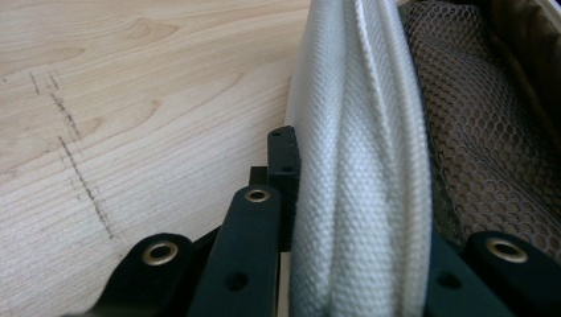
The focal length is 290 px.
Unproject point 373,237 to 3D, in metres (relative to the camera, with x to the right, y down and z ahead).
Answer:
(0.021, 0.017, 0.064)

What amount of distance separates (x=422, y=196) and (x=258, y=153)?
0.406ft

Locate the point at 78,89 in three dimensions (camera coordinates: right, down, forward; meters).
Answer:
(-0.119, -0.041, 0.167)

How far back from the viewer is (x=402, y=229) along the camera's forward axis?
64 mm

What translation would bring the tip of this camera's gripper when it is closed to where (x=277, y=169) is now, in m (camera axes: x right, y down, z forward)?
(-0.006, 0.008, -0.021)

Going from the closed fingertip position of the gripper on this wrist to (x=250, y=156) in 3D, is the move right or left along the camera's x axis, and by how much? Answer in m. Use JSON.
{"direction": "left", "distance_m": 0.023}

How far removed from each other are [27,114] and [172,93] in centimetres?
7.5

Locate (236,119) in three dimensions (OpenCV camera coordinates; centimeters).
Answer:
(-2.9, -2.6, 18.9)

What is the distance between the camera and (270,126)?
7.64 inches

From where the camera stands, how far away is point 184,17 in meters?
0.227

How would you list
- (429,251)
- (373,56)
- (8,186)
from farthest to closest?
(8,186), (373,56), (429,251)

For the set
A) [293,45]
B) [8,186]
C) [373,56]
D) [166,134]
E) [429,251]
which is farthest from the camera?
[293,45]

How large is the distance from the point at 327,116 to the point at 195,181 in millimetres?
100

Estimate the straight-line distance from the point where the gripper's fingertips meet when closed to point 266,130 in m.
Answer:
0.086

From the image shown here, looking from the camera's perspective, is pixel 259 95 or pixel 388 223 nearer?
pixel 388 223

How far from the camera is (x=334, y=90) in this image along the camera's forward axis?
0.281 feet

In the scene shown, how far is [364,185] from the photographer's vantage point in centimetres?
6.9

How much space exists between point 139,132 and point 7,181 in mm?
61

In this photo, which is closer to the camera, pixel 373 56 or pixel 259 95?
pixel 373 56

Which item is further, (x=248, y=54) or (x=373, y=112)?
(x=248, y=54)

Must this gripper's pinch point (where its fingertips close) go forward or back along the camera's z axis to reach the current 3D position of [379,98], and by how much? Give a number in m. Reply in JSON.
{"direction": "back", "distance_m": 0.030}

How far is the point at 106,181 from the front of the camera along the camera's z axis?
0.475ft

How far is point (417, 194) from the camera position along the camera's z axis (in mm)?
65

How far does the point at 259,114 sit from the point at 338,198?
0.445 ft

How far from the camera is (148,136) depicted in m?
0.165

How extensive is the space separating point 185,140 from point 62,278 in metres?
0.087

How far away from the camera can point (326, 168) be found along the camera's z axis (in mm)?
75
